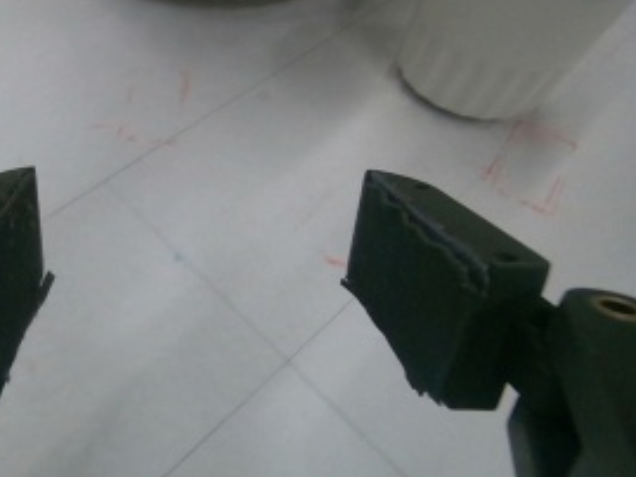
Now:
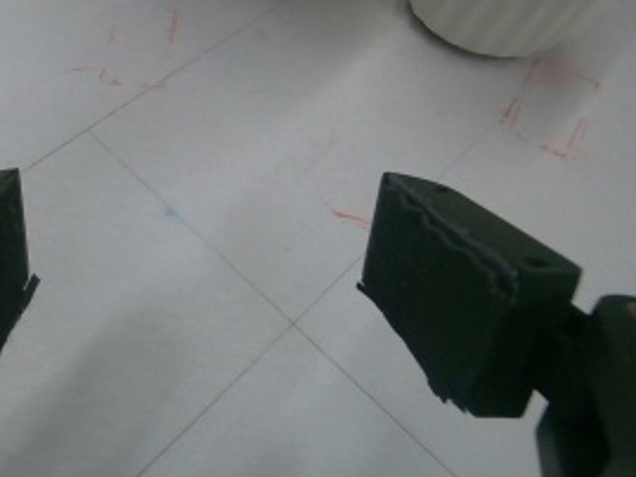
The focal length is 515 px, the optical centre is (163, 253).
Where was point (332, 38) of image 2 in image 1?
[329, 100]
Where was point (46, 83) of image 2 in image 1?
[69, 139]
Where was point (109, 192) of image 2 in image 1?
[123, 237]
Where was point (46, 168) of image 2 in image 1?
[67, 215]
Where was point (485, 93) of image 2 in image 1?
[470, 151]
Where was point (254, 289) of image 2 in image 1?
[252, 328]
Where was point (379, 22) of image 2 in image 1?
[373, 86]
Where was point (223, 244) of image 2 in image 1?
[225, 287]
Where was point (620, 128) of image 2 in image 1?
[595, 186]
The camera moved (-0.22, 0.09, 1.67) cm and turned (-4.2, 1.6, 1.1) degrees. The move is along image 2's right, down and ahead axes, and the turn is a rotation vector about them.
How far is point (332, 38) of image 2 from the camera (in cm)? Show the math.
In image 1: (329, 100)
Lens distortion: small
Corrected for the turn = (329, 100) rotated by (4.2, -1.6, -1.1) degrees = (314, 56)
Disparity in x = 314 - 332 = -18 px
Pixels from centre = 314 - 163 = 151 px
Depth = (focal length * move right - pixels from centre * move ahead) / disparity = (515 * (-0.22) - 151 * 1.67) / (-18) = (-113.3 - 252.17) / (-18) = -365.47 / (-18) = 20.3 cm
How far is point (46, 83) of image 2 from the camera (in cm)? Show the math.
In image 1: (69, 139)
Lens distortion: small
Corrected for the turn = (69, 139) rotated by (4.2, -1.6, -1.1) degrees = (49, 100)
Disparity in y = 100 - 83 = 17 px
Pixels from centre = 100 - 253 = -153 px
Depth = (focal length * move down - pixels from centre * move ahead) / disparity = (515 * 0.09 - (-153) * 1.67) / 17 = (46.35 - (-255.51)) / 17 = 301.86 / 17 = 17.8 cm
